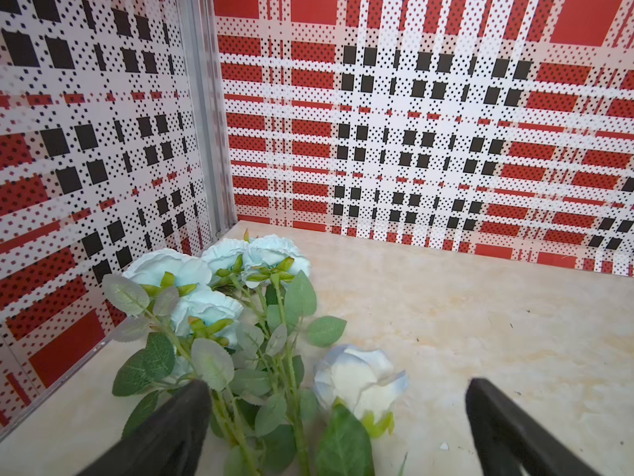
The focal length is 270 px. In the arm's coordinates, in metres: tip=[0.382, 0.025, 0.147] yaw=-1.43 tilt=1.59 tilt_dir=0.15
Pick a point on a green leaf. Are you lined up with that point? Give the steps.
Green leaf: at (345, 456)
Going straight down, the gripper lands: below the image
Error right in the image ≈ 0.012 m
Error up in the image ≈ 0.035 m
Image right, in the arm's axes = (cos(yaw), sin(yaw)) = (cos(-1.43), sin(-1.43)) = (0.140, -0.990)
Image up, in the arm's axes = (-sin(yaw), cos(yaw)) = (0.990, 0.140)
Move = error right × image right + error up × image up = 0.012 × (0.140, -0.990) + 0.035 × (0.990, 0.140) = (0.036, -0.007) m
Target = tip + move = (0.382, 0.025) + (0.036, -0.007) = (0.418, 0.018) m
Distance to move = √(0.036² + (-0.007)²) = 0.037 m
Lined up (within 0.02 m)? 0.037 ≥ 0.02, so no
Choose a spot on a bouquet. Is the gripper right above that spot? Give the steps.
Bouquet: at (183, 298)
Going straight down, the gripper lands: below the image
Error right in the image ≈ -0.143 m
Error up in the image ≈ 0.147 m
Image right, in the arm's axes = (cos(yaw), sin(yaw)) = (cos(-1.43), sin(-1.43)) = (0.140, -0.990)
Image up, in the arm's axes = (-sin(yaw), cos(yaw)) = (0.990, 0.140)
Move = error right × image right + error up × image up = -0.143 × (0.140, -0.990) + 0.147 × (0.990, 0.140) = (0.126, 0.162) m
Target = tip + move = (0.382, 0.025) + (0.126, 0.162) = (0.508, 0.187) m
Distance to move = √(0.126² + 0.162²) = 0.205 m
Lined up (within 0.02 m)? 0.205 ≥ 0.02, so no
